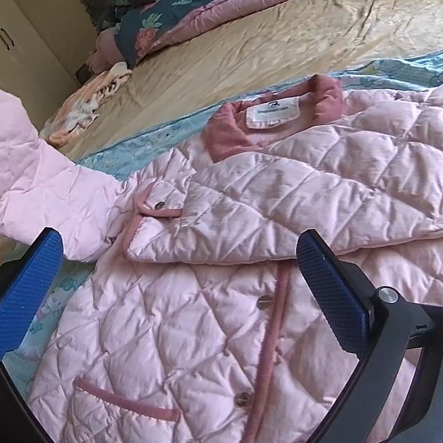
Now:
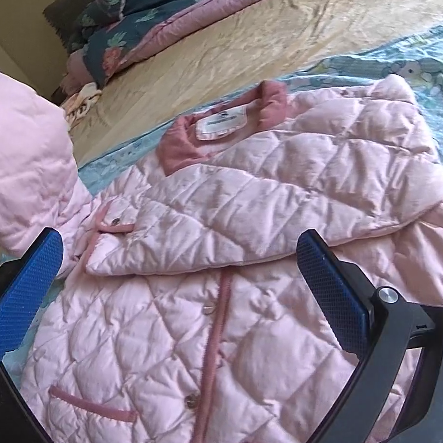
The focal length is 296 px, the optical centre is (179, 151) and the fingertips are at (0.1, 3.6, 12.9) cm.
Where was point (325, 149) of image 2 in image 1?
[386, 149]
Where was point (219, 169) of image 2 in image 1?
[276, 159]
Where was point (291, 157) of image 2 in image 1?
[353, 153]
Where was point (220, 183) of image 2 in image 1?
[280, 173]
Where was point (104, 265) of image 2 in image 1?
[148, 251]
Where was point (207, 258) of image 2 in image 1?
[267, 250]
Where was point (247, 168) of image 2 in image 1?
[307, 160]
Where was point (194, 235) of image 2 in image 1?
[253, 225]
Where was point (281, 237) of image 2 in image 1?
[346, 233]
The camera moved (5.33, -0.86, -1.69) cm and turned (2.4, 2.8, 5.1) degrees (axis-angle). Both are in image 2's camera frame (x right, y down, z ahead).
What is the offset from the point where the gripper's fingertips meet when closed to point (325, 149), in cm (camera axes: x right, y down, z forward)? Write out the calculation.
In image 1: (386, 149)
Lens distortion: too large to triangulate
Estimated depth ≈ 28.3 cm
Right of the camera ≈ 15.3 cm
Down from the camera ≈ -0.1 cm
From the fingertips = (right, down, depth) - fingertips = (15.3, -0.1, 28.3) - (0.1, 3.6, 12.9) = (15.2, -3.7, 15.4) cm
Is that point where the fingertips would close? no
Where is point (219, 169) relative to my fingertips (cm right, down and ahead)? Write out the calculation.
In image 1: (276, 159)
Lens distortion: too large to triangulate
Estimated depth ≈ 36.9 cm
Right of the camera = (x - centre x) × depth / focal length = (219 - 179) × 36.9 / 296 = 5.0 cm
Down from the camera = (y - centre y) × depth / focal length = (169 - 151) × 36.9 / 296 = 2.2 cm
From the fingertips = (right, down, depth) - fingertips = (5.0, 2.2, 36.9) - (0.1, 3.6, 12.9) = (4.9, -1.4, 24.0) cm
Is that point where the fingertips would close? no
